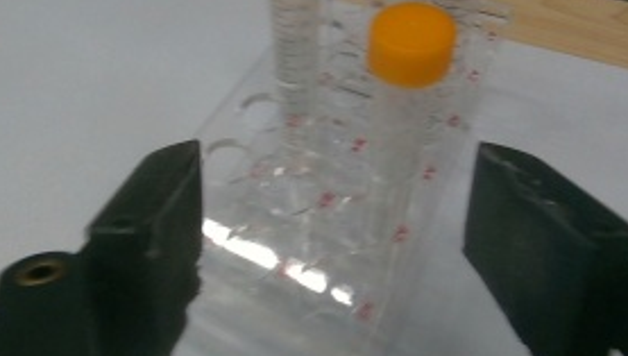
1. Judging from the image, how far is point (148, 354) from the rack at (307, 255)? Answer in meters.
0.070m.
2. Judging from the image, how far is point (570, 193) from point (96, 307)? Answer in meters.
0.073m.
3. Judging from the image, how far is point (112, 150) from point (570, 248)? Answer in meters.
0.231m.
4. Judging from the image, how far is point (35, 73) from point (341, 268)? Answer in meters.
0.251m.
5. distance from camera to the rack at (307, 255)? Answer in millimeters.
140mm.
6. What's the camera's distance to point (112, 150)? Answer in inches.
9.9in.
